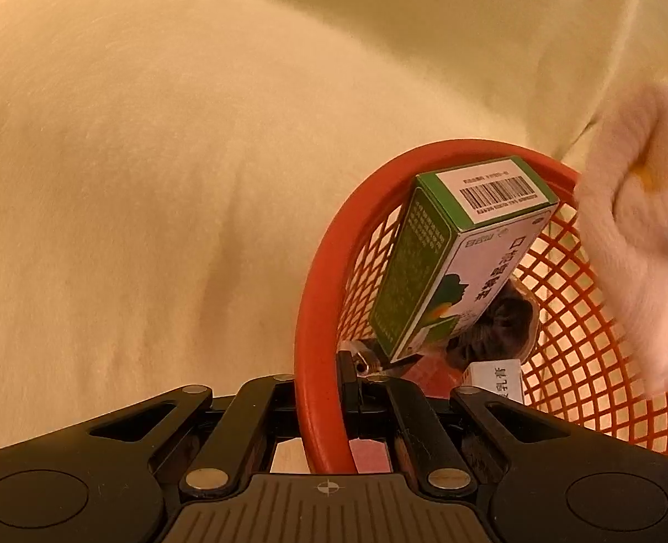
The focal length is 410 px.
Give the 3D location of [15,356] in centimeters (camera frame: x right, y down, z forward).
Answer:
(-18.5, 5.2, 18.6)

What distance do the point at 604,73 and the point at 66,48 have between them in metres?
0.572

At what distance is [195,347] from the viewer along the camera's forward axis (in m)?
0.233

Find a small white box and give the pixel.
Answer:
[500,382]

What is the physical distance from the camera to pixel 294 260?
275mm

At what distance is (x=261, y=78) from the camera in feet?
1.021

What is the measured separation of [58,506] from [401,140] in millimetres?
368

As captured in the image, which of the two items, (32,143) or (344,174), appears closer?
(32,143)

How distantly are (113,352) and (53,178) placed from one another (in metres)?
0.121

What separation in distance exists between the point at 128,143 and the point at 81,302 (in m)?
0.112

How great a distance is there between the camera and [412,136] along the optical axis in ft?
1.216

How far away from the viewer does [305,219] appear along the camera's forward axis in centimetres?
28.6

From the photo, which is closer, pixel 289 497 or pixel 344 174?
pixel 289 497

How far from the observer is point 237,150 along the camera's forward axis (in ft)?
0.912

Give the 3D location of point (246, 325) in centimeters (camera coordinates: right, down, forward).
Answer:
(-5.3, 3.4, 25.0)

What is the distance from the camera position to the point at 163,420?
0.072 metres

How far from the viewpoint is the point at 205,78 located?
286mm
